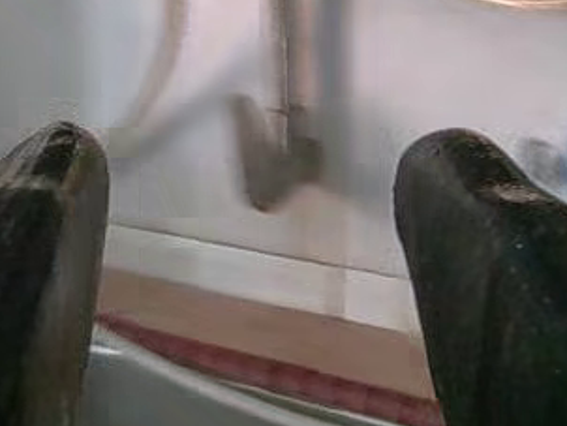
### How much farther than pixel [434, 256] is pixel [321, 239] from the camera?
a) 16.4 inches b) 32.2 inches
a)

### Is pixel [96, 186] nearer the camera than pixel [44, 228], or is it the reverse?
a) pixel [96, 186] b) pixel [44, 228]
b)

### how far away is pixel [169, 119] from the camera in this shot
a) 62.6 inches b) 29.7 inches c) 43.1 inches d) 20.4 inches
d)

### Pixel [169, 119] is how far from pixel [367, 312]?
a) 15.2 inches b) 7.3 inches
b)

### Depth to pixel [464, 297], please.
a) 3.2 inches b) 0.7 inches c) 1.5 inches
a)

